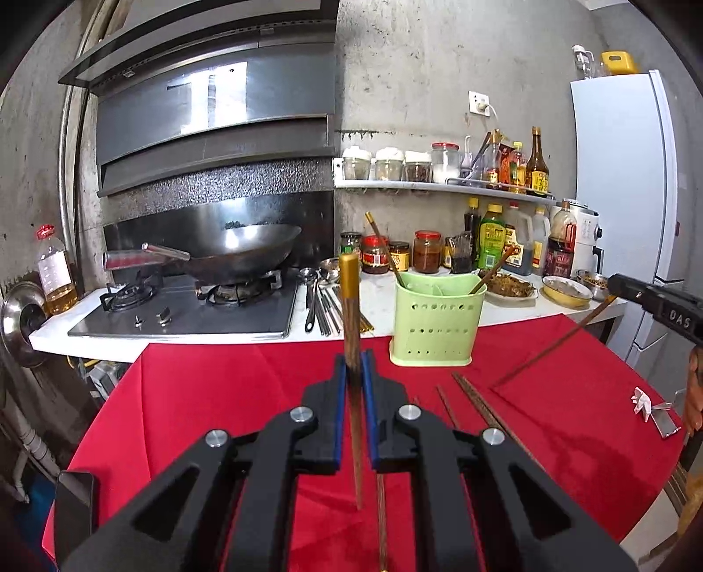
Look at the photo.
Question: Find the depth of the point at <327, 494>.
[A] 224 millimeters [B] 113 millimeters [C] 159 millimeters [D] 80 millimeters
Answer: A

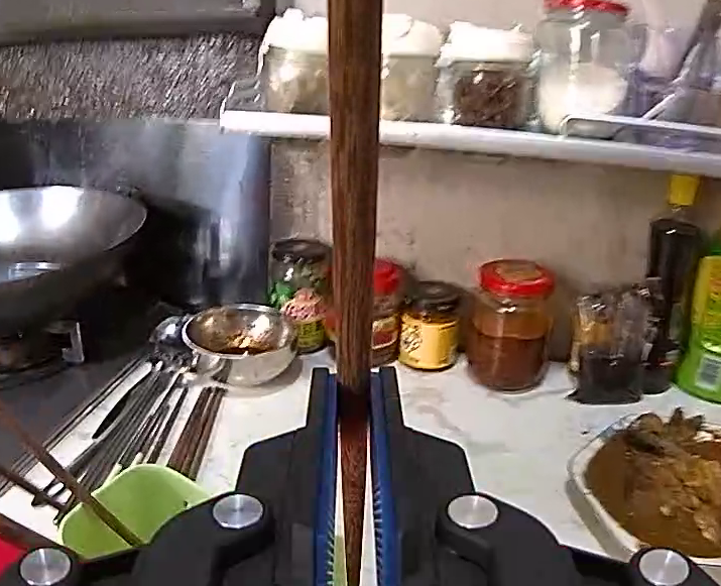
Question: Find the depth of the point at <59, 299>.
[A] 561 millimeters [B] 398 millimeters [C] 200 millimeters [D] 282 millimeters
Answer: A

